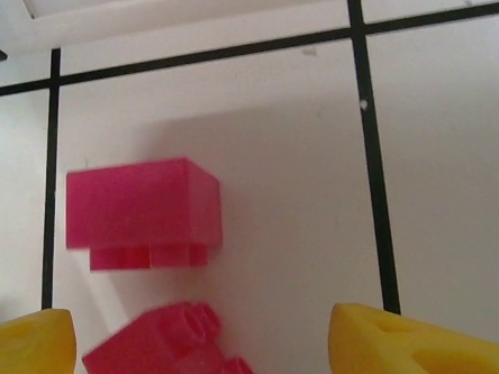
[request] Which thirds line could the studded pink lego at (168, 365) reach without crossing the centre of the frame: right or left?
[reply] Left.
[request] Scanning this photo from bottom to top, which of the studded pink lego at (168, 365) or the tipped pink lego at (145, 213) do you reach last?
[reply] The tipped pink lego.
